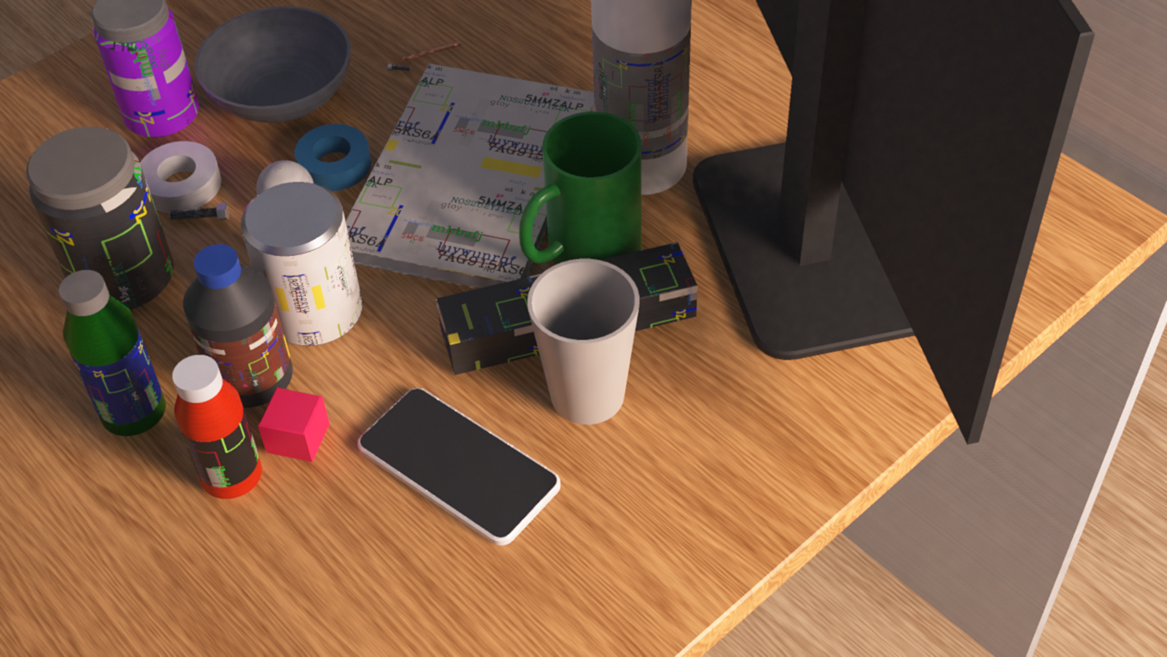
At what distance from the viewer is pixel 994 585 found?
70.91 inches

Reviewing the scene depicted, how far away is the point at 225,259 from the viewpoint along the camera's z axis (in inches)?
42.36

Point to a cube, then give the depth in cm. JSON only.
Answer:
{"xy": [293, 424], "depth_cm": 109.9}

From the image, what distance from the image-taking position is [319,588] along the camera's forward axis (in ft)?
3.460

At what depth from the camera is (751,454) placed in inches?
43.88

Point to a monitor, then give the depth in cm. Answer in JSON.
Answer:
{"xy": [916, 175], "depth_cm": 99.8}

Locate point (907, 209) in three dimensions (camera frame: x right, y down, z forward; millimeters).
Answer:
(213, -78, 1027)

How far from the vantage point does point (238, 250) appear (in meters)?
1.257

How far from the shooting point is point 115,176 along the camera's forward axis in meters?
1.129

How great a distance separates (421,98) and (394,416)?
0.335 m

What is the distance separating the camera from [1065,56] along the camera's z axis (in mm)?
762

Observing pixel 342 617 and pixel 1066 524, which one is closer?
pixel 342 617

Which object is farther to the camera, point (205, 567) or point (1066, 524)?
point (1066, 524)

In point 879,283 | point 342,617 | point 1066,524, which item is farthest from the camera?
point 1066,524

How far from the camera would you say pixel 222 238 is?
126.6cm

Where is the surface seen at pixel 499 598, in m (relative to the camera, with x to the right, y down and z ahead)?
(-0.056, 0.181, 1.046)

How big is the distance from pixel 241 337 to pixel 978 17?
0.545 metres

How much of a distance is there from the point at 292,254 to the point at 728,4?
21.03 inches

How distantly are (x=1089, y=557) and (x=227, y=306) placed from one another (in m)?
1.293
